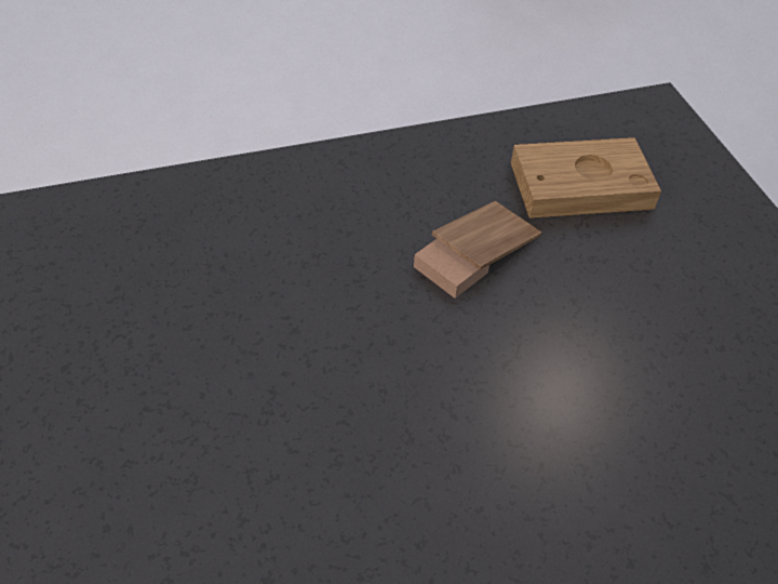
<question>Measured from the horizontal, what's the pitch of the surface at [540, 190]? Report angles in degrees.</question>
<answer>0°</answer>
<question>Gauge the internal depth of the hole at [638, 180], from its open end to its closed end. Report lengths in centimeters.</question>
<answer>0.4 cm</answer>
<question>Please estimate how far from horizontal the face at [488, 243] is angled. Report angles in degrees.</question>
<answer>13°</answer>
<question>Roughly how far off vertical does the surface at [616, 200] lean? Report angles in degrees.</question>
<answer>0°</answer>
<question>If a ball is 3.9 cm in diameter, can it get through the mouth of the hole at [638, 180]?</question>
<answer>no</answer>
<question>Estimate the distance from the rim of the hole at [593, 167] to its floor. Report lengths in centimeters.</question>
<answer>1.0 cm</answer>
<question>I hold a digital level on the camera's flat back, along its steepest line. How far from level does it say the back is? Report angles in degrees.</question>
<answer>40°</answer>
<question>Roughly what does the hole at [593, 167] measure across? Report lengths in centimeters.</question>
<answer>5.1 cm</answer>
